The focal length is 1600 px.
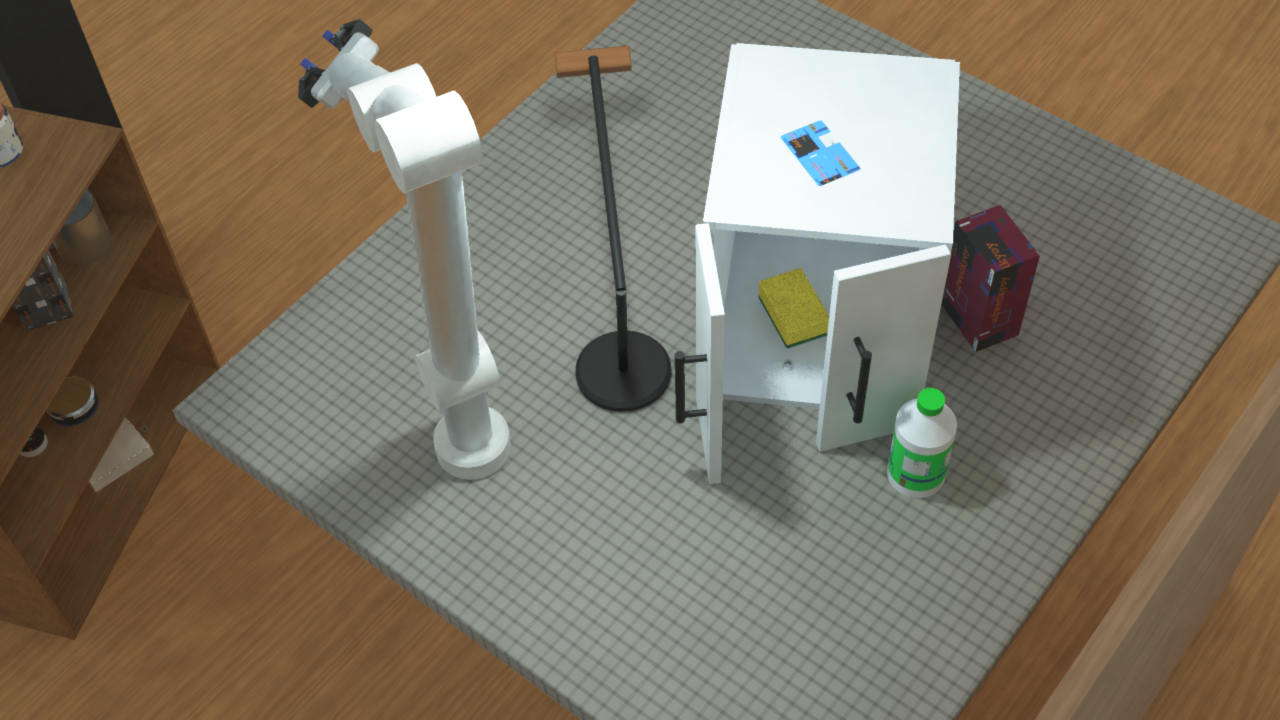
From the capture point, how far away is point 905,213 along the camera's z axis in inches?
67.50

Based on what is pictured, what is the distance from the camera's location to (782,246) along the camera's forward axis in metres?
2.107

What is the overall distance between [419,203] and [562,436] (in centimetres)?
54.5

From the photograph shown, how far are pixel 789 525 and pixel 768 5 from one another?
89.7 centimetres

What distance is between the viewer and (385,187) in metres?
3.333

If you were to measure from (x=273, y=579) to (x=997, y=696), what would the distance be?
1.247 metres

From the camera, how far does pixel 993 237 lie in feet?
6.283

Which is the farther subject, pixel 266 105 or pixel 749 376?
pixel 266 105

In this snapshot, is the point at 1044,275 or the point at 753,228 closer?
the point at 753,228

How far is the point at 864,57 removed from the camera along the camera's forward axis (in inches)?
73.12

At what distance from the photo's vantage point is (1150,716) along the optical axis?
8.524 ft

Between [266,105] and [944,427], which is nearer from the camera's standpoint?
[944,427]

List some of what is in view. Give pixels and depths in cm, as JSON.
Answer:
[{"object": "box", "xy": [989, 277], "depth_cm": 189.9}, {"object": "card", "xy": [820, 153], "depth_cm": 176.9}]

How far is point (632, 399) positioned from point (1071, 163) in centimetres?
71.8

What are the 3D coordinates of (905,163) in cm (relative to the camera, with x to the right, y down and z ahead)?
(29.1, -21.5, 175.7)

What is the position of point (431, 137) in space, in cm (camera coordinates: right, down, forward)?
(-18.2, -19.4, 139.9)

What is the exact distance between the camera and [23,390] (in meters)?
2.512

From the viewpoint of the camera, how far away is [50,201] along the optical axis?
2.458 meters
